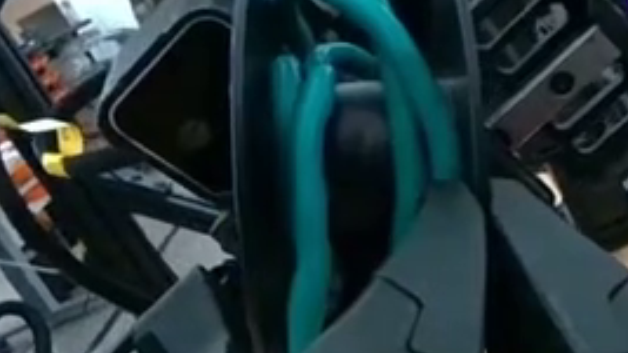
The camera sees the surface at 391,274 at a depth of 7.6 cm.
The camera sees the surface at 189,161 at a depth of 21.3 cm.
The camera sees the surface at 480,234 at a depth of 8.4 cm.
The camera sees the surface at 506,97 at a depth of 18.2 cm.
The camera sees the surface at 572,231 at a depth of 8.3 cm.
